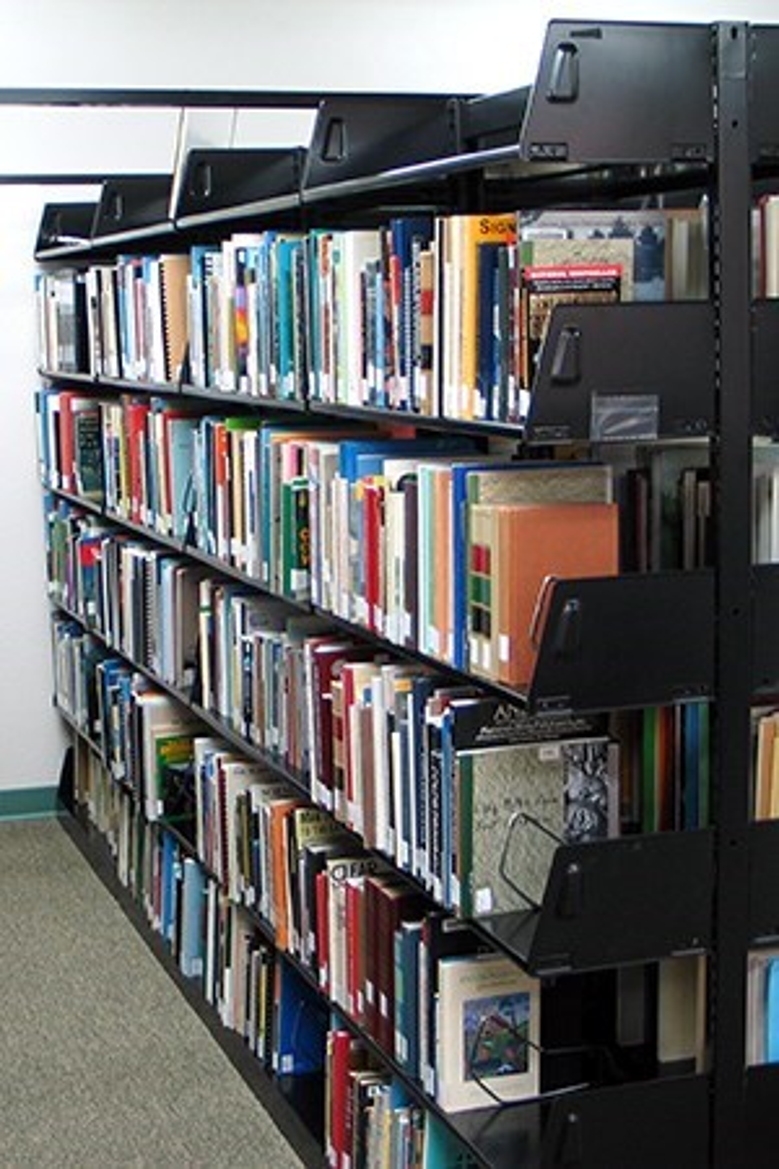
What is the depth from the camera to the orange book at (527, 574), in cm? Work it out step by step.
Edge pixels: (524, 506), (524, 688)
Real size across the view: about 25.8 cm
Apparent size = 688 - 506 = 182 px
Focal length: about 1880 px
Depth = focal length * real size / apparent size = 1880 * 25.8 / 182 = 266.5 cm
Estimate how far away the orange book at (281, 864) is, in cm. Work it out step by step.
Edge pixels: (283, 799), (283, 949)
Real size across the view: about 32.0 cm
Apparent size = 949 - 799 = 150 px
Depth = focal length * real size / apparent size = 1880 * 32.0 / 150 = 401.1 cm
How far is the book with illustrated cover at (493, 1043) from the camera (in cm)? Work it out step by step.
Edge pixels: (487, 954), (487, 1108)
Real size across the view: about 24.8 cm
Apparent size = 1108 - 954 = 154 px
Depth = focal length * real size / apparent size = 1880 * 24.8 / 154 = 302.8 cm
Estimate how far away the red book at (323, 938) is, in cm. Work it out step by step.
Edge pixels: (322, 871), (322, 988)
Real size across the view: about 23.2 cm
Apparent size = 988 - 871 = 117 px
Depth = focal length * real size / apparent size = 1880 * 23.2 / 117 = 372.8 cm
